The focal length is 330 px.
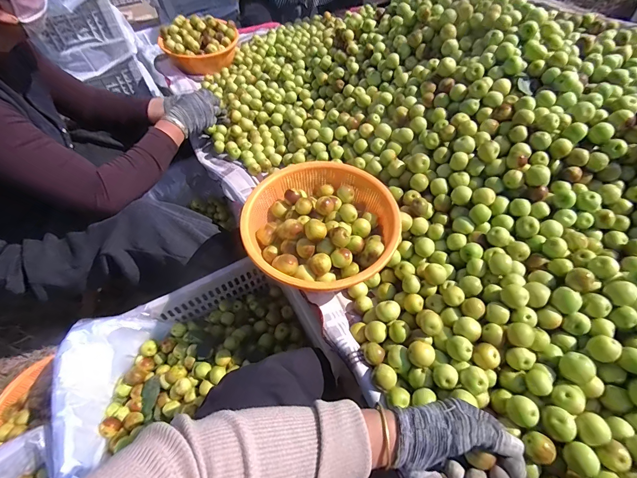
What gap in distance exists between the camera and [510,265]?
51.2cm

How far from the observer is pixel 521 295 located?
1.551ft

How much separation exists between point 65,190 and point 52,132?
176 millimetres

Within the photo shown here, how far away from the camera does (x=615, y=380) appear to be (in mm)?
443

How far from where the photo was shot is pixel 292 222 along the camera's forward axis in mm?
559

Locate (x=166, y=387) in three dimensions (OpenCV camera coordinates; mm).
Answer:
(-313, 307, 680)

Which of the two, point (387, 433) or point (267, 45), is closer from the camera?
point (387, 433)

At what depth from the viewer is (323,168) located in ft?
2.075

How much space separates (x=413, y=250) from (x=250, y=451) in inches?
16.65

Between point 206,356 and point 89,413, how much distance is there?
0.743 feet

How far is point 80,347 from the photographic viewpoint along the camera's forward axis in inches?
26.29

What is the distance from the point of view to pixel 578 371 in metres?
0.426

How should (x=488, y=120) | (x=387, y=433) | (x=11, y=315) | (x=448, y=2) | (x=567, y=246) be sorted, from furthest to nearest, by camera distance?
(x=11, y=315)
(x=448, y=2)
(x=488, y=120)
(x=567, y=246)
(x=387, y=433)

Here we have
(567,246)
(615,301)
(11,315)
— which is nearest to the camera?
(615,301)

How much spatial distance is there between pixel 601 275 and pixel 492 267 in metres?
0.145

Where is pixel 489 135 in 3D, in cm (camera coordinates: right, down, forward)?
(32.5, -19.6, 62.4)

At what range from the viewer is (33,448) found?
2.010 ft

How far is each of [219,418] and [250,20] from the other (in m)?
1.592

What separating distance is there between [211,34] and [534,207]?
45.64 inches

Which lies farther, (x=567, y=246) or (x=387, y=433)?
(x=567, y=246)

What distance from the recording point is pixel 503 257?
1.708 feet

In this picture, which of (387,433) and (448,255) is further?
(448,255)

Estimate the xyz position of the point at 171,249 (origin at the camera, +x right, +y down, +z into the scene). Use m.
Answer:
(-0.312, 0.021, 0.698)
